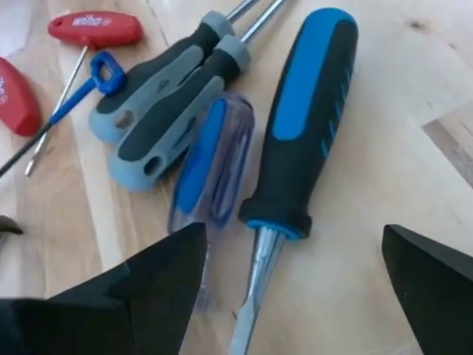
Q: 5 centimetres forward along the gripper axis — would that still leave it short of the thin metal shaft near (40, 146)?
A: Yes
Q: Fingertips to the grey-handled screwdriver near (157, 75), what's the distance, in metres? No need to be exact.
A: 0.12 metres
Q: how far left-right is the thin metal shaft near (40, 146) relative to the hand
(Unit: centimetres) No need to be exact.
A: Left by 16 centimetres
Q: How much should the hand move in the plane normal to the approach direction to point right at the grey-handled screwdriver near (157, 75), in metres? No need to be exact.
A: Left by 0.07 metres, then up by 0.05 metres
